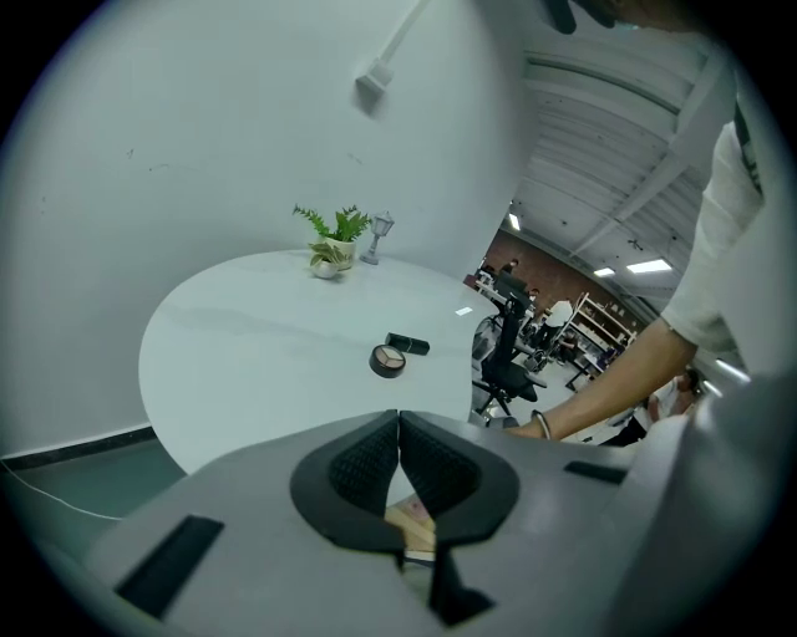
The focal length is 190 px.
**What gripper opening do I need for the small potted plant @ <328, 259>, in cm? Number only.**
7.7

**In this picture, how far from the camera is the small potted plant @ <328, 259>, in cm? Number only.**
39.5

